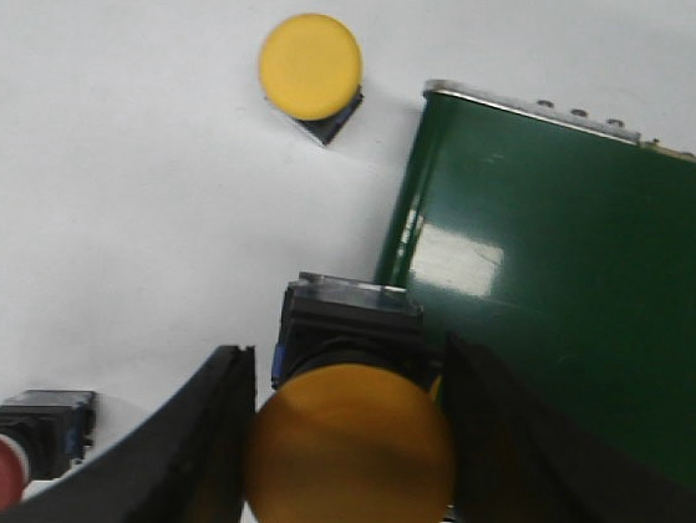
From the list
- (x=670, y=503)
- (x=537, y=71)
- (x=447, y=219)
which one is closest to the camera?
(x=670, y=503)

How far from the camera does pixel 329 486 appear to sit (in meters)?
0.107

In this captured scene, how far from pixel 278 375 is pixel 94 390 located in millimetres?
194

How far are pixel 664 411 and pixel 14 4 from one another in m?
0.338

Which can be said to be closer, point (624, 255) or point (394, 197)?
point (624, 255)

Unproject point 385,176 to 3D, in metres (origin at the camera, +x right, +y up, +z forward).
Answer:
(0.018, 0.042, 0.299)

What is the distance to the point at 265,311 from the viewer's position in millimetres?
301

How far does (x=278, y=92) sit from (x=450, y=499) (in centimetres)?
15.9

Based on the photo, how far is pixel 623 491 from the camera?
0.071m

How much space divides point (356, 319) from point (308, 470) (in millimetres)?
43

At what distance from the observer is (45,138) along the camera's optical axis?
0.295 metres

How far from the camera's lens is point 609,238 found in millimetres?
234

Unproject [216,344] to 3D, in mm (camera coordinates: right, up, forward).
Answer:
(-65, -41, 302)

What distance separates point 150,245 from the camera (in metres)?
0.299

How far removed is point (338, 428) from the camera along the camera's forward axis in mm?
107

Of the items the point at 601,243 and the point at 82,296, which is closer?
the point at 601,243

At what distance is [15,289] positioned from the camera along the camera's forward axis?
29.8 centimetres

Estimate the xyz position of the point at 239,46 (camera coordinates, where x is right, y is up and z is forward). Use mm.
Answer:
(-52, 104, 294)

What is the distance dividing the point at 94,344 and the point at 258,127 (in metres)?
0.133

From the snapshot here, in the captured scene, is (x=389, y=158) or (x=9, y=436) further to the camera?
(x=389, y=158)

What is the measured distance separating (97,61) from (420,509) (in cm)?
26.7

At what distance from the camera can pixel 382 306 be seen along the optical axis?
0.489 ft

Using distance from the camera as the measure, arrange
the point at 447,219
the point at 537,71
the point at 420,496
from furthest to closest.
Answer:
the point at 537,71 > the point at 447,219 > the point at 420,496
